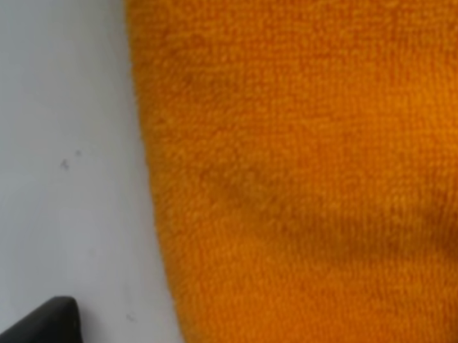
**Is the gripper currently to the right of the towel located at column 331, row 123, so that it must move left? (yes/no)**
No

